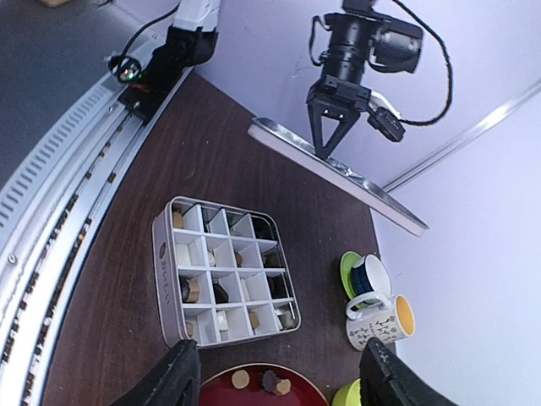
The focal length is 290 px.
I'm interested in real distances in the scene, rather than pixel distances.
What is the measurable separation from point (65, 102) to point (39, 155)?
106mm

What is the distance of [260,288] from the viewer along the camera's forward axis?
381 millimetres

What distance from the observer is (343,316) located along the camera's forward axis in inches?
21.39

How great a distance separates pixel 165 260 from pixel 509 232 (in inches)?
30.24

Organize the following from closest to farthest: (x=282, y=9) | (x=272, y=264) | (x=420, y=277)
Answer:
(x=272, y=264) → (x=282, y=9) → (x=420, y=277)

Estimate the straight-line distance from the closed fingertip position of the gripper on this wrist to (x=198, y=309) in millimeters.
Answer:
234

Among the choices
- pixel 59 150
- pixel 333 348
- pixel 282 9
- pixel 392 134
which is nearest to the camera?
pixel 59 150

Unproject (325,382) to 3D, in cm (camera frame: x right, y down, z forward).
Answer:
(8.6, 30.9, 41.7)

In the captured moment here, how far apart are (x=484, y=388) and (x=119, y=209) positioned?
31.04 inches

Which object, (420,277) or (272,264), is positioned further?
(420,277)

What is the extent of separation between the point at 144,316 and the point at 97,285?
0.064m

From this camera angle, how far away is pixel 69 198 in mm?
285

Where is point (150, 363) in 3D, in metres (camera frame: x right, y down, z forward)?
(-0.137, 0.180, 0.263)

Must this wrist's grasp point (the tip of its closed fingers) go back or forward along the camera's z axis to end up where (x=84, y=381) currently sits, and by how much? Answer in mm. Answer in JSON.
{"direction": "forward", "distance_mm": 109}

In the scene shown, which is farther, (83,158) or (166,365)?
(83,158)

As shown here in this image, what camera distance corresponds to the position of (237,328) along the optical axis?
12.82 inches

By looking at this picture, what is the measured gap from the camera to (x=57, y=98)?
12.59 inches

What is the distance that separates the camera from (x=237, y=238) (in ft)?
1.258

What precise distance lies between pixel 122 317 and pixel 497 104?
1062mm

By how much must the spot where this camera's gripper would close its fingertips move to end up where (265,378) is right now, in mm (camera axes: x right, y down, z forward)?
(-13, 177, 234)

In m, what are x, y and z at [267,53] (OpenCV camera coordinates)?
(-0.017, -0.358, 0.636)

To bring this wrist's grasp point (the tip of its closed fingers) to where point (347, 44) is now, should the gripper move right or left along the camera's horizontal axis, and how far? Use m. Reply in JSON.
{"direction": "right", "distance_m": 0.093}

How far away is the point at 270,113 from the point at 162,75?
36.9 centimetres

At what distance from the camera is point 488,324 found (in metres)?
0.501

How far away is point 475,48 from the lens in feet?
1.863

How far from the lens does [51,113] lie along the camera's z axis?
0.305 m
